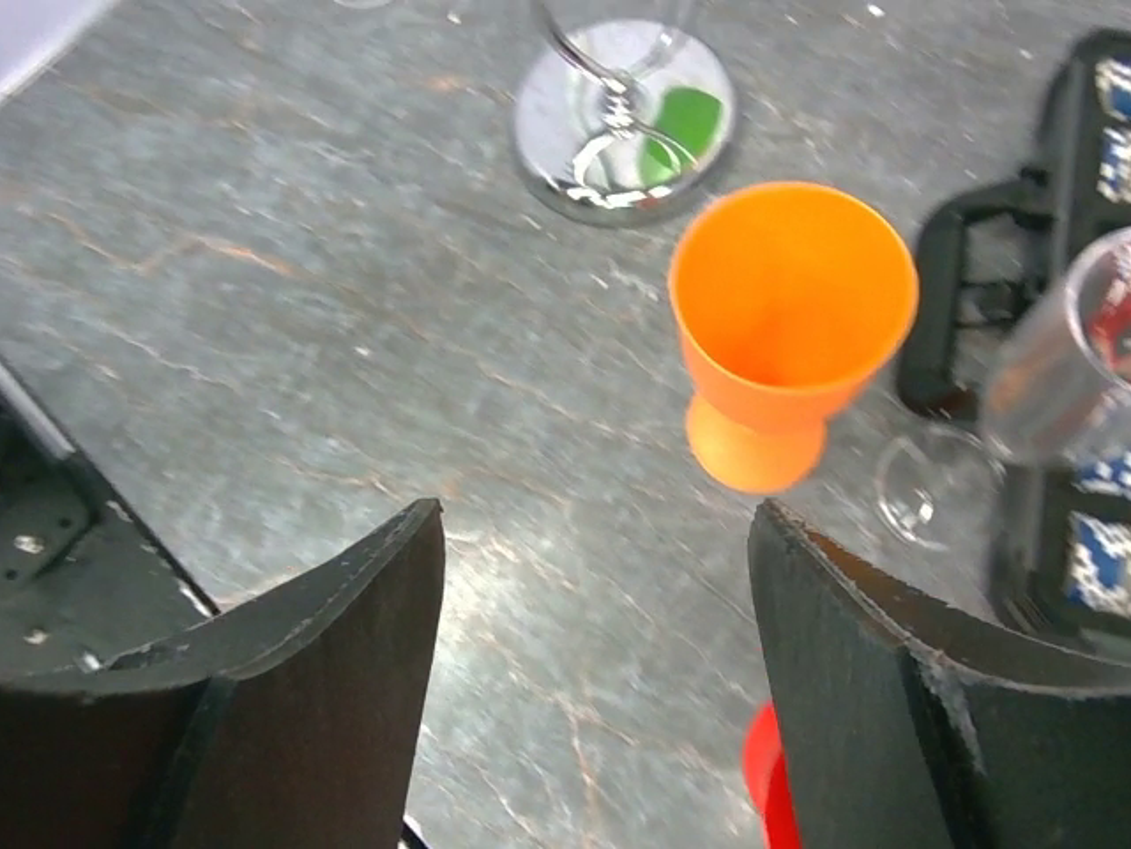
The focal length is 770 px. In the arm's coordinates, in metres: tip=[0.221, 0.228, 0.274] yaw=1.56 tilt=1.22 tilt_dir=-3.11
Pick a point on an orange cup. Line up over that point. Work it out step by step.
Orange cup: pixel (792, 266)
Going straight down, the gripper lands at: (655, 623)
Gap right in the image ~ 0.065 m
Gap up in the image ~ 0.132 m
Image right, in the arm's axes = (cos(yaw), sin(yaw)) = (cos(1.56), sin(1.56)) = (0.011, 1.000)
Image up, in the arm's axes = (-sin(yaw), cos(yaw)) = (-1.000, 0.011)
Move = gap right * image right + gap up * image up = 0.065 * (0.011, 1.000) + 0.132 * (-1.000, 0.011) = (-0.131, 0.066) m
Goal = tip + move = (0.221, 0.228) + (-0.131, 0.066) = (0.090, 0.294) m
Length of the move = sqrt((-0.131)**2 + 0.066**2) = 0.147 m
Lined up to begin with (within 0.02 m)? 0.147 >= 0.02, so no
